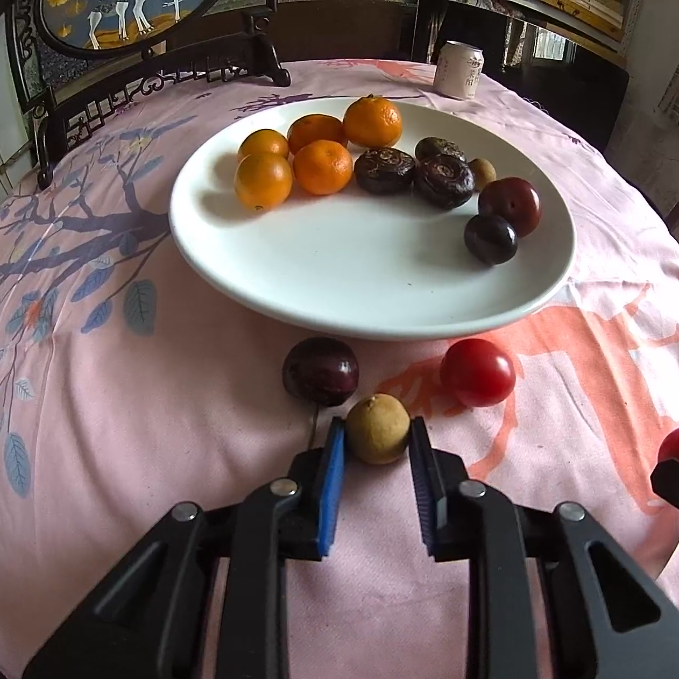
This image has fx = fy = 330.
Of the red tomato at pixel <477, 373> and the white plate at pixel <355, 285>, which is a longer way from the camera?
the white plate
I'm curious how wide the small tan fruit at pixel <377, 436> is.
~2.2 cm
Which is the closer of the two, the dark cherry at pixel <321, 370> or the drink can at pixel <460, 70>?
the dark cherry
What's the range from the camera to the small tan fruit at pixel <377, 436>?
~11.1 cm
